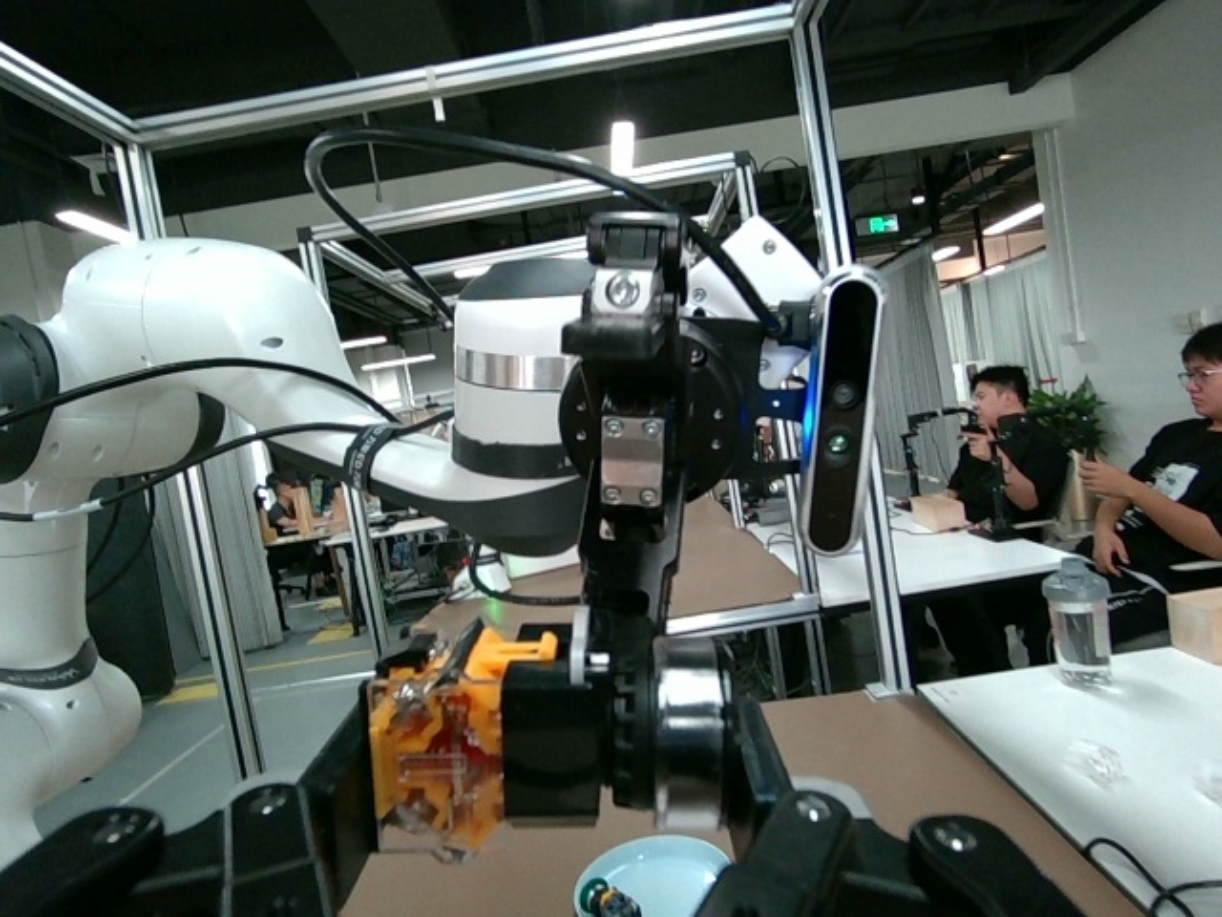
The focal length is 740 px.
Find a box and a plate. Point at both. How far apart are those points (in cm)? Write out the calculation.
Box: pixel (1194, 612), depth ~ 120.0 cm
Plate: pixel (663, 870), depth ~ 85.5 cm
Offset in the image plane ~ 92.2 cm
Depth offset = 120.0 - 85.5 = 34.5 cm
Distance = sqrt(offset in the image plane**2 + depth offset**2) = sqrt(92.2**2 + 34.5**2) = 98.4 cm
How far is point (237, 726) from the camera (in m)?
1.325
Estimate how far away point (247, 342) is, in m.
0.426
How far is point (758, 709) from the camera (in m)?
0.146
